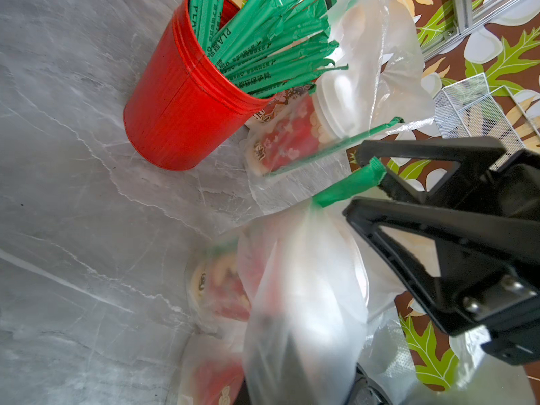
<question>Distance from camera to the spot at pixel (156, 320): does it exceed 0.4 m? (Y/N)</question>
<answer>N.</answer>
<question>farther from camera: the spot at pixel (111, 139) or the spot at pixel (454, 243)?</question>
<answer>That would be the spot at pixel (111, 139).</answer>
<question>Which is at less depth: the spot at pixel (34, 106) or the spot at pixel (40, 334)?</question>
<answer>It looks like the spot at pixel (40, 334) is nearer.</answer>
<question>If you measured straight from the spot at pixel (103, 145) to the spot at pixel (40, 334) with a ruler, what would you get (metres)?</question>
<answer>~0.166 m</answer>
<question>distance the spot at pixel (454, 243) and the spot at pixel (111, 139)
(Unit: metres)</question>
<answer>0.308 m</answer>
